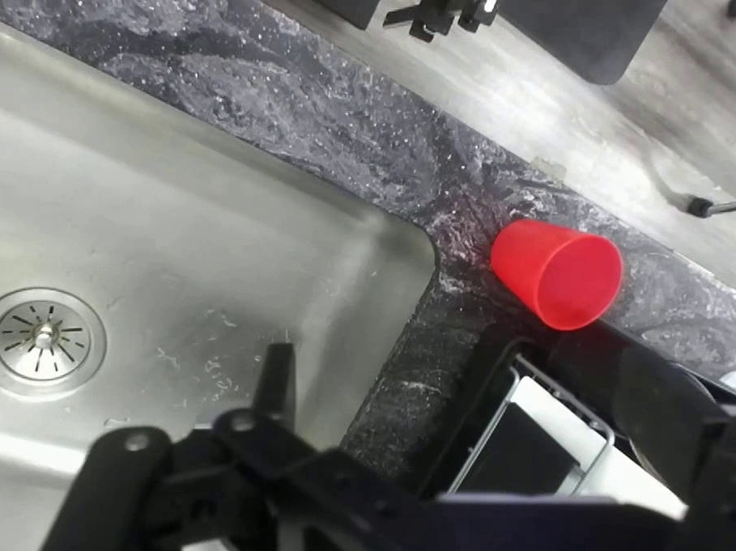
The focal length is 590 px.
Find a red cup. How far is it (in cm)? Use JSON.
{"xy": [557, 264], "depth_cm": 48.2}
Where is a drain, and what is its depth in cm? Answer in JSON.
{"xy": [39, 328], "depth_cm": 58.1}
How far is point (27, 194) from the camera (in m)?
0.532
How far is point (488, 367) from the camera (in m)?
0.524
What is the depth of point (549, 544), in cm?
8.7
